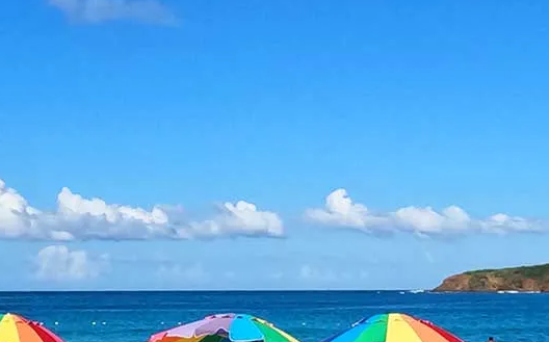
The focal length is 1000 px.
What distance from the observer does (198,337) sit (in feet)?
49.5

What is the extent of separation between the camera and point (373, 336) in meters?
13.9

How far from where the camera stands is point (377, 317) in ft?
46.9

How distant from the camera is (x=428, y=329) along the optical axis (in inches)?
560

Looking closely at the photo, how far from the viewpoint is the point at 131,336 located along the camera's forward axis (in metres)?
58.4

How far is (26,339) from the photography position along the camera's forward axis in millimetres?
15114

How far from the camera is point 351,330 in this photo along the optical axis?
47.2 feet

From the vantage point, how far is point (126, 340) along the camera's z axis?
5411cm

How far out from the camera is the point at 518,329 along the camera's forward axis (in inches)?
2628
